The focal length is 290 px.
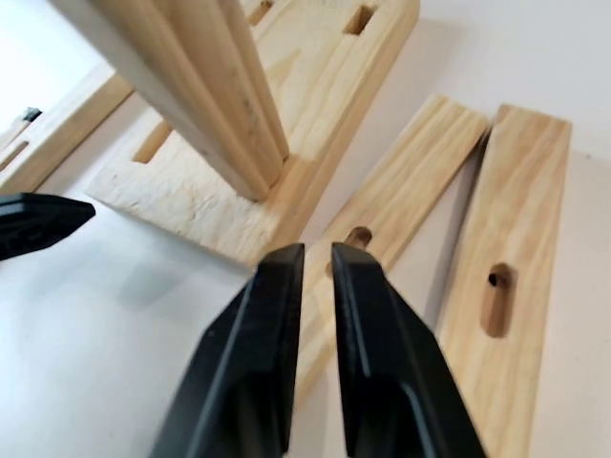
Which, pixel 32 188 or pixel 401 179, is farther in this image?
pixel 32 188

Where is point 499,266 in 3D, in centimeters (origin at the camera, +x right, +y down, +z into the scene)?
(7.9, 1.0, 12.1)

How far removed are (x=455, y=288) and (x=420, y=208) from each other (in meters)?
0.04

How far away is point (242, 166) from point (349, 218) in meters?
0.06

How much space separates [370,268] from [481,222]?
82 millimetres

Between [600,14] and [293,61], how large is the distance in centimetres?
22.3

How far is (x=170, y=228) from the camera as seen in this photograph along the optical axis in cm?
15.4

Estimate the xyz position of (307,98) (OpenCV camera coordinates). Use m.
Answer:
(-0.002, -0.085, 0.171)

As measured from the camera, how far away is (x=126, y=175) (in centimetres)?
17.9

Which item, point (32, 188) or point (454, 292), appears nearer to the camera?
point (454, 292)

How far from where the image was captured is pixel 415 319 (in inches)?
2.58

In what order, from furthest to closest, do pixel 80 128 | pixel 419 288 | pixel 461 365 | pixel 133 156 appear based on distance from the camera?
pixel 80 128 > pixel 133 156 > pixel 419 288 > pixel 461 365

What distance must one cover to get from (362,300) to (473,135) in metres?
0.13

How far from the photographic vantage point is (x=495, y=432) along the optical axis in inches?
3.85

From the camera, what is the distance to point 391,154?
151 mm

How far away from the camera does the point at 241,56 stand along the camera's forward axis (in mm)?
102

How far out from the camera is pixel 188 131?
0.11m

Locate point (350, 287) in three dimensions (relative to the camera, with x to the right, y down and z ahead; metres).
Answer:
(0.010, 0.011, 0.070)

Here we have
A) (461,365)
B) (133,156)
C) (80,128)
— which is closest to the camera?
(461,365)

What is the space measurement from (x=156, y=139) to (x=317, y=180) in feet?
0.37

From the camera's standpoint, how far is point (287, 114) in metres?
0.17

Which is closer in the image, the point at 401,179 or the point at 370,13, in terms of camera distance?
the point at 401,179

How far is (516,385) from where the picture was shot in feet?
0.34
